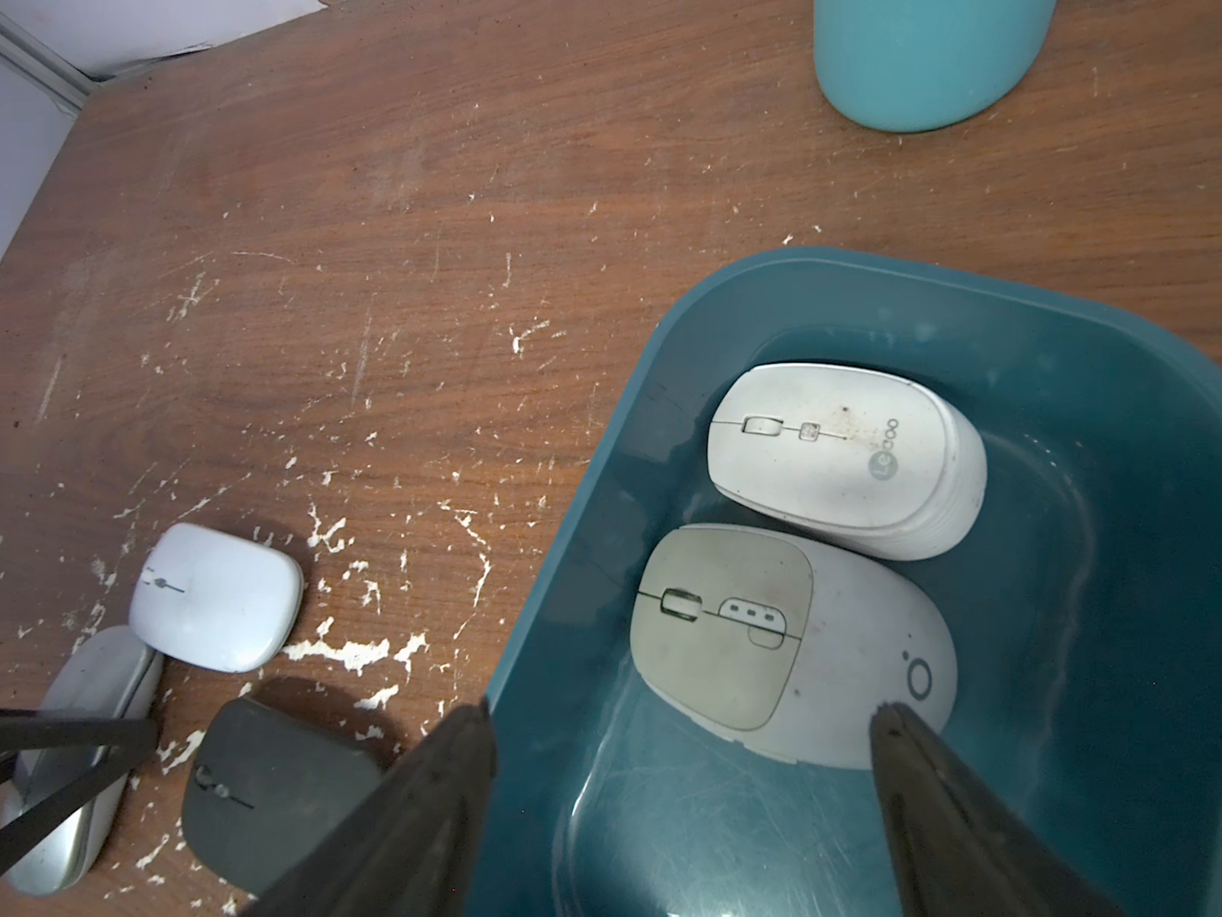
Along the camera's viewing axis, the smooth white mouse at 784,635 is 15.3 cm out.
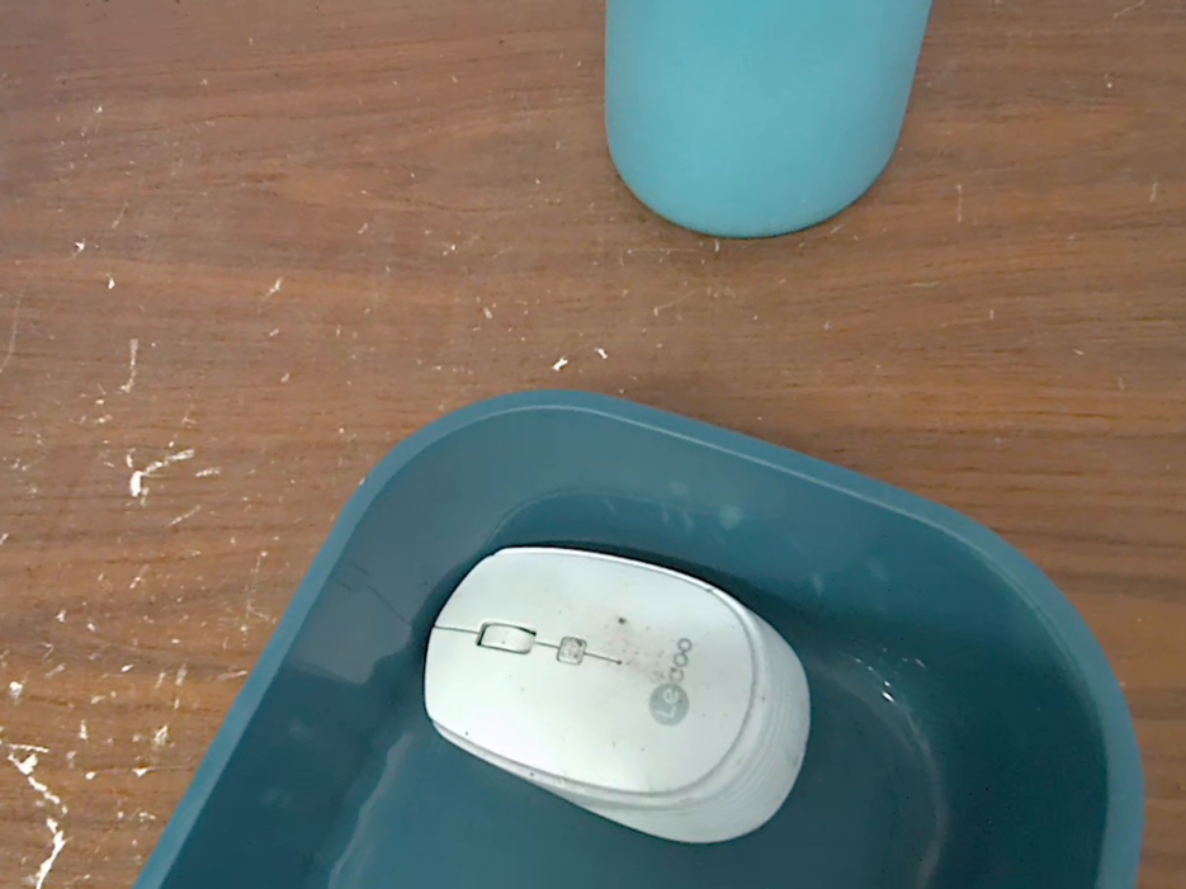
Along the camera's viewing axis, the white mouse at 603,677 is 20.4 cm out.
